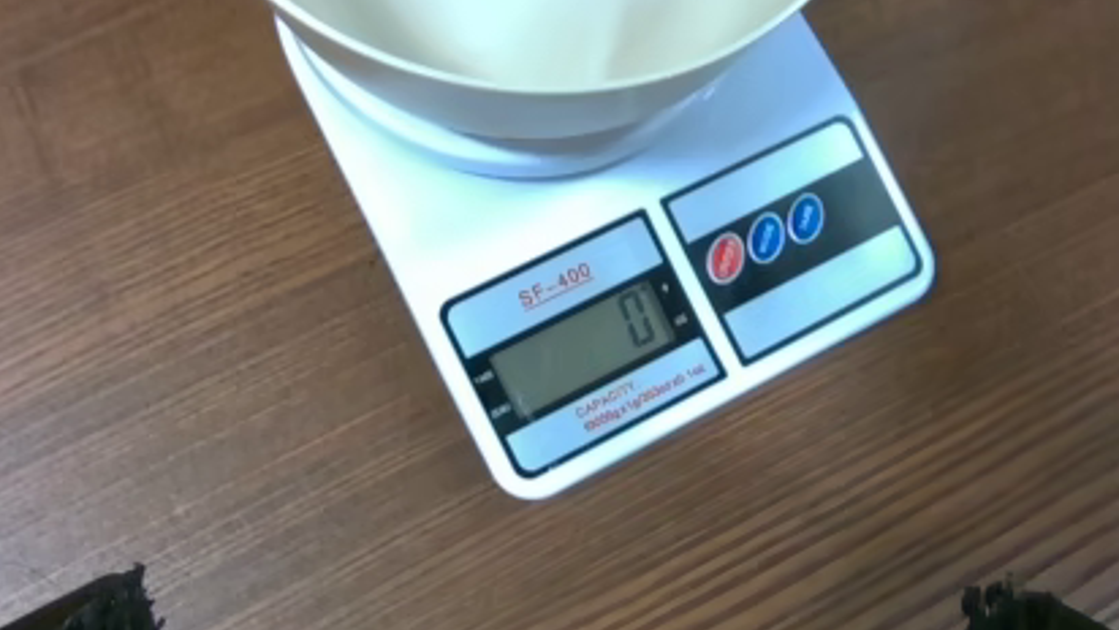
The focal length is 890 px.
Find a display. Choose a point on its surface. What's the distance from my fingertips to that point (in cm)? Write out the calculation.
Where the fingertips would meet: pixel (576, 629), depth ≈ 9.5 cm
Display: pixel (612, 332), depth ≈ 25.5 cm
Ahead = object depth - fingertip depth = 25.5 - 9.5 = 16.0 cm
Right of the fingertips ≈ 0.9 cm
Down from the fingertips ≈ -2.9 cm
Total distance = sqrt(ahead^2 + right^2 + down^2) = sqrt(16.0^2 + 0.9^2 + (-2.9)^2) = 16.3 cm
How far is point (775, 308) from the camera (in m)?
0.264
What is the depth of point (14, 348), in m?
0.256
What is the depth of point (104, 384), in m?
0.257
